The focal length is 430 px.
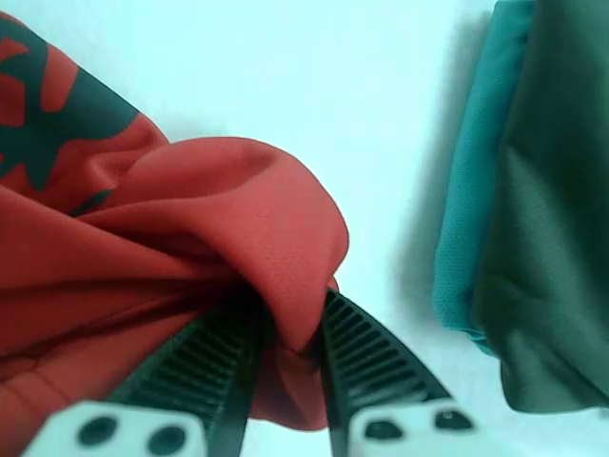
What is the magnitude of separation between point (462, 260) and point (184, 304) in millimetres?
92

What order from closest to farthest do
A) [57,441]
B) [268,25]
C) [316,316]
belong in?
[57,441]
[316,316]
[268,25]

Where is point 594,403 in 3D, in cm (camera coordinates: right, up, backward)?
(8.2, -5.1, -12.5)

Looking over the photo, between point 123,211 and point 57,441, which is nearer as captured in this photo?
point 57,441

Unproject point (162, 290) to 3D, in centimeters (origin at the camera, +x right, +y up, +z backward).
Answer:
(-4.4, -1.8, -12.4)

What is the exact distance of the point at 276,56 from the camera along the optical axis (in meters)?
0.170

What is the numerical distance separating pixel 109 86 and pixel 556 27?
0.158 m

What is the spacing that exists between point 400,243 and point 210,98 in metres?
0.092

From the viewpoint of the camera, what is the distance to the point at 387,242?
0.166 metres

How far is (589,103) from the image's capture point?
13.3cm

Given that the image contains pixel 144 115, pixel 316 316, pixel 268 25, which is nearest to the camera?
pixel 316 316

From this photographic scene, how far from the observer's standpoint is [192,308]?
127 mm

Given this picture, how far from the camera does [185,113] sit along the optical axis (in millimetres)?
162

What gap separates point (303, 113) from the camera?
16.9 cm

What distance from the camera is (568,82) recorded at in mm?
137

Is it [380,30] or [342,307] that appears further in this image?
[380,30]

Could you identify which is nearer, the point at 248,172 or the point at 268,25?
the point at 248,172

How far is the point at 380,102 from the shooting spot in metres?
0.174

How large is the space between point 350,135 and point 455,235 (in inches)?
2.20

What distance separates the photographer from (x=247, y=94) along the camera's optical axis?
167 millimetres

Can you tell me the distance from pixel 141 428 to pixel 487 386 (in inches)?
5.32

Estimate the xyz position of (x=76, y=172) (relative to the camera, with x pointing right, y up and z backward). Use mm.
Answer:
(-73, 17, -133)

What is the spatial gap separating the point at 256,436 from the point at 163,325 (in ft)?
0.187
